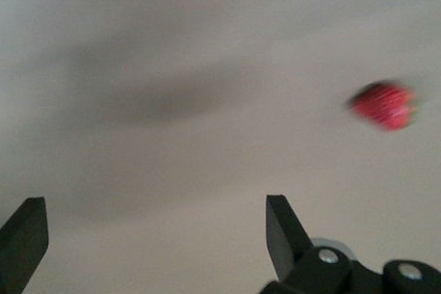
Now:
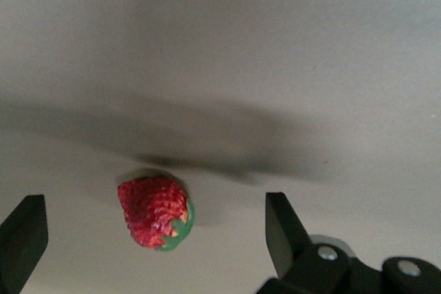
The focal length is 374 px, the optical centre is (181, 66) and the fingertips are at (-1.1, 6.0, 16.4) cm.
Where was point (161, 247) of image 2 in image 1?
[403, 125]
